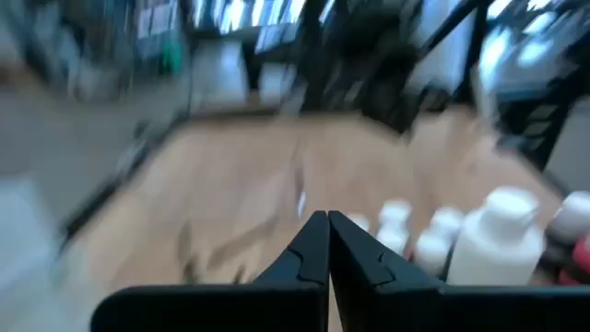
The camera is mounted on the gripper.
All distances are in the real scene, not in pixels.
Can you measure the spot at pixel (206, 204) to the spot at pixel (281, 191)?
128 millimeters.
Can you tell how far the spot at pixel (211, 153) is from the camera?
647 millimeters.
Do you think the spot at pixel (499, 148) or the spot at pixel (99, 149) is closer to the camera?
The spot at pixel (499, 148).
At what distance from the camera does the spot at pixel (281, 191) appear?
507 millimeters.
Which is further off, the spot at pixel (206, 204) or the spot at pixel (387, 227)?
The spot at pixel (206, 204).
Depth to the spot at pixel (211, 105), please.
874 millimeters.
